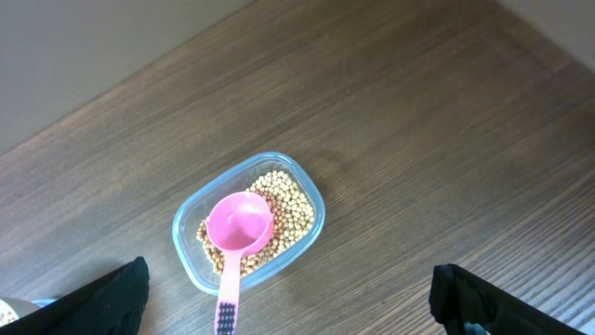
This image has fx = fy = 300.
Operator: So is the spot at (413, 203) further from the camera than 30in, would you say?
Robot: no
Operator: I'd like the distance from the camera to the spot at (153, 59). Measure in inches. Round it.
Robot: 20
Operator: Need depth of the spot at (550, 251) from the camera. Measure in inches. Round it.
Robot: 13
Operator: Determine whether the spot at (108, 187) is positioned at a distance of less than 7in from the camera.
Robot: no
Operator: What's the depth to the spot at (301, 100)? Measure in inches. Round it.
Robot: 17
